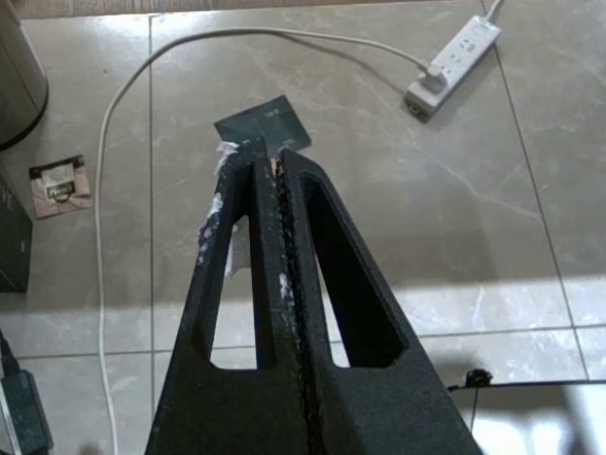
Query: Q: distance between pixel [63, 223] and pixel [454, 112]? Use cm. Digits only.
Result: 68.1
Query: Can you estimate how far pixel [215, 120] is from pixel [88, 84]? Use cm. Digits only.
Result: 23.8
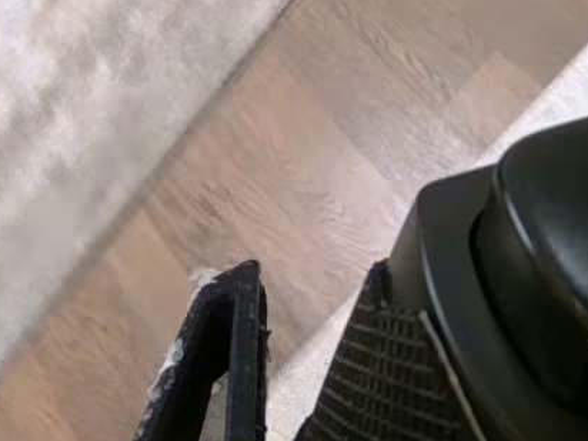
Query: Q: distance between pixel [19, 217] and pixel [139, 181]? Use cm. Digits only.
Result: 38.9
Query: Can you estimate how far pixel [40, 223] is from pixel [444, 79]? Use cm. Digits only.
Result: 100.7
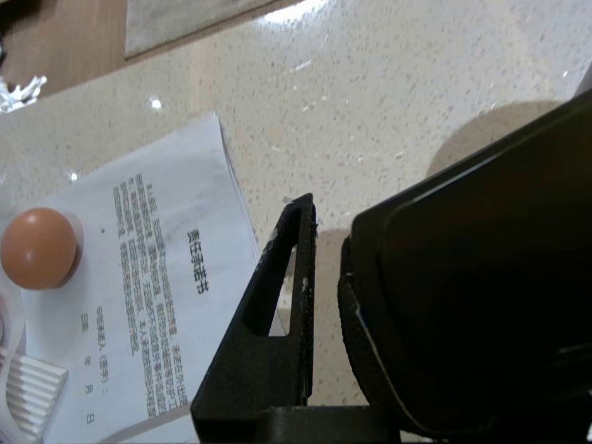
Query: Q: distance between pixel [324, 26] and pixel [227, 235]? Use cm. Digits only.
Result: 18.5
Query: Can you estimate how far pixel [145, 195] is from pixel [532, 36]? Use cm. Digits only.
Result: 29.7
